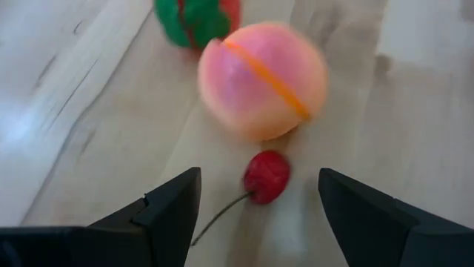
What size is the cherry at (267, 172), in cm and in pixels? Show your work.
Actual size: about 2.5 cm
Endpoints: (254, 202), (277, 152)
Apparent size = sqrt((277 - 254)^2 + (202 - 152)^2) = 55 px
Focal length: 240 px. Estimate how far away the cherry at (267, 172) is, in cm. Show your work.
Distance = focal length * actual size / apparent size = 240 * 2.5 / 55 = 10.9 cm
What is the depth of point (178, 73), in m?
0.140
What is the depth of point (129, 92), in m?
0.136
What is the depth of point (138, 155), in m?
0.123
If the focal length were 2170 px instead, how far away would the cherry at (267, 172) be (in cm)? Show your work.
Distance = focal length * actual size / apparent size = 2170 * 2.5 / 55 = 98.6 cm
